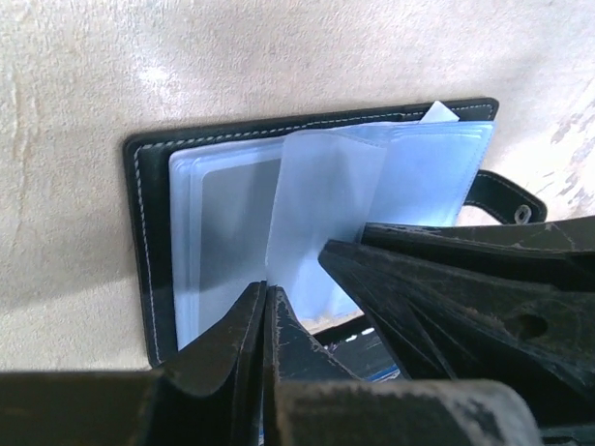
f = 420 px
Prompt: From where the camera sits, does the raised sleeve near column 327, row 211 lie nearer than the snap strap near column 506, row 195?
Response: Yes.

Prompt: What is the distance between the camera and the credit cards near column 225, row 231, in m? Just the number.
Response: 0.146

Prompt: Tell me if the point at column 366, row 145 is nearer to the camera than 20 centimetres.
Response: Yes.

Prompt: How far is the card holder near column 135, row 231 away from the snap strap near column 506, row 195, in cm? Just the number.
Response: 16.8

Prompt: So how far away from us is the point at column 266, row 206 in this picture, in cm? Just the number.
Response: 15.0

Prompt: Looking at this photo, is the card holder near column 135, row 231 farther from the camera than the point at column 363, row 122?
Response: No.

